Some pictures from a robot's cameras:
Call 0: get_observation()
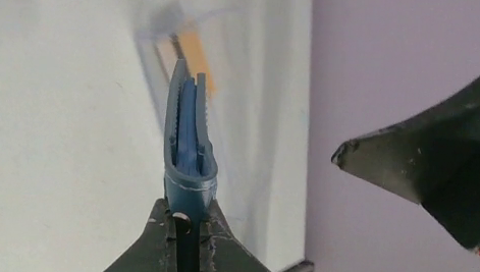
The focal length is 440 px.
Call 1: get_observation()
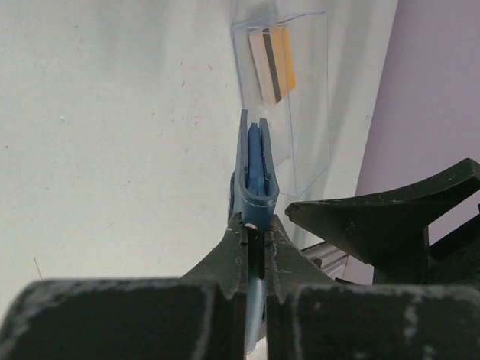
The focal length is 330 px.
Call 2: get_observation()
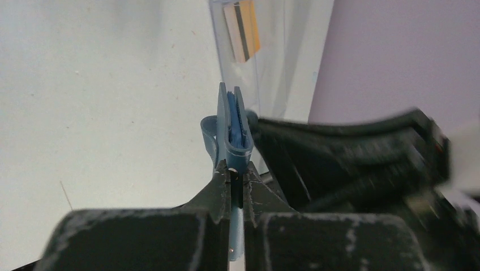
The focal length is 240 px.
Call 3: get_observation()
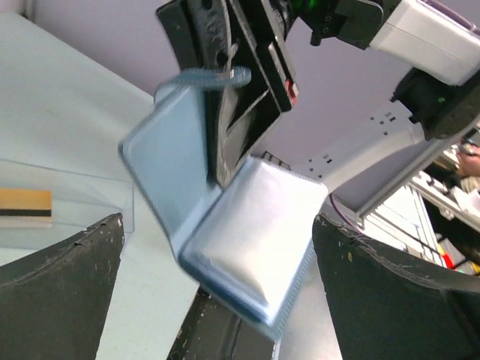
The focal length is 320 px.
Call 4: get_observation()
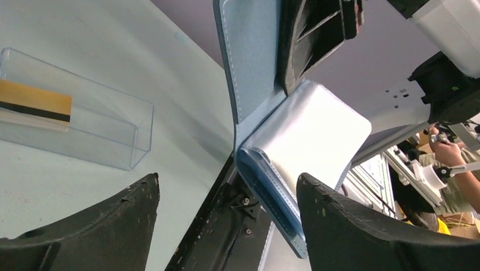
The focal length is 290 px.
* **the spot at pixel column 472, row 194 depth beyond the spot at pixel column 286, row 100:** 104.9 cm
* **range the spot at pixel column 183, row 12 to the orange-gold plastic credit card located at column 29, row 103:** 51.4 cm
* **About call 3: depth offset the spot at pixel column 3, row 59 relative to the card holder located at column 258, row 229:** 41.5 cm
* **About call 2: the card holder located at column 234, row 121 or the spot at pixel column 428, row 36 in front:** The card holder located at column 234, row 121
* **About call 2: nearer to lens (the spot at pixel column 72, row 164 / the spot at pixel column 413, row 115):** The spot at pixel column 413, row 115
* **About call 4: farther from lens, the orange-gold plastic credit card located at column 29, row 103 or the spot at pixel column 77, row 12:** The spot at pixel column 77, row 12
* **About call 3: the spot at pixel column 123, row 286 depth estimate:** 43.0 cm
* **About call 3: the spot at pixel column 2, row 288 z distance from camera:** 6.4 cm
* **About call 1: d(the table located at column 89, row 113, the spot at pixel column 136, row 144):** 4.6 cm
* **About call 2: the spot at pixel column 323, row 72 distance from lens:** 80.0 cm
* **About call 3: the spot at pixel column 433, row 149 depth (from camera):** 72.4 cm
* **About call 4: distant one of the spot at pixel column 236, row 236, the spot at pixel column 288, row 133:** The spot at pixel column 236, row 236
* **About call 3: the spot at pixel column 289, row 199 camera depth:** 22.1 cm
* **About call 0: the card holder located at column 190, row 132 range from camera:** 13.0 cm
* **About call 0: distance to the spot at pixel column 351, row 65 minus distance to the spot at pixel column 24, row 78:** 60.8 cm
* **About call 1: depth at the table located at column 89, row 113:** 24.3 cm
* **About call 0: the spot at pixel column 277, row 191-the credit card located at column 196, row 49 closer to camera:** The credit card located at column 196, row 49
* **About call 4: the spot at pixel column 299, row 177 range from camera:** 14.2 cm
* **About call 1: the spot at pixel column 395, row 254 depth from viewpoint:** 21.5 cm
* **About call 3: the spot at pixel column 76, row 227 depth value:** 45.2 cm
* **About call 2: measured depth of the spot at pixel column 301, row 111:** 72.0 cm
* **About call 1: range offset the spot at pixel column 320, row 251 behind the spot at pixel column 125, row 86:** 41.0 cm
